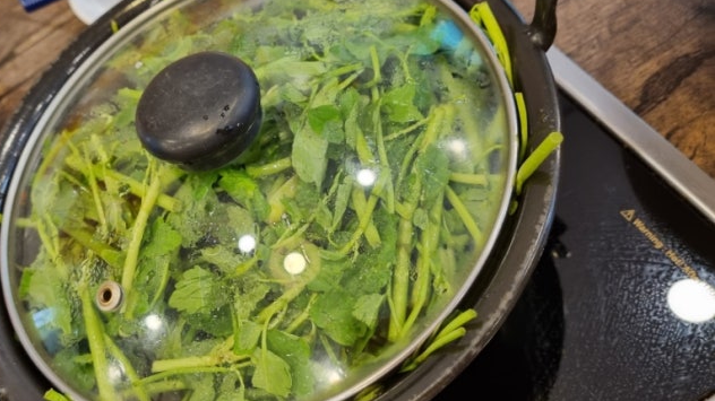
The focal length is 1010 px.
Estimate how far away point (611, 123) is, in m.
0.577
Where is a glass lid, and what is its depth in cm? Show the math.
Position in the image: (263, 211)
Opposite edges: (36, 360), (480, 35)
Apparent span = √((480 - 36)² + (360 - 35)²) = 550 px
Physical span ≈ 27.2 cm
Distance from the camera = focal length · physical span / apparent span = 1010 · 27.2 / 550 = 49.9 cm
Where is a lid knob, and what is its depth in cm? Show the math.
Position in the image: (200, 111)
Opposite edges: (143, 142), (257, 80)
Apparent span = √((257 - 143)² + (142 - 80)²) = 130 px
Physical span ≈ 6.3 cm
Distance from the camera = focal length · physical span / apparent span = 1010 · 6.3 / 130 = 48.9 cm
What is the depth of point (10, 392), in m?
0.488
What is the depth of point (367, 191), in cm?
49.3
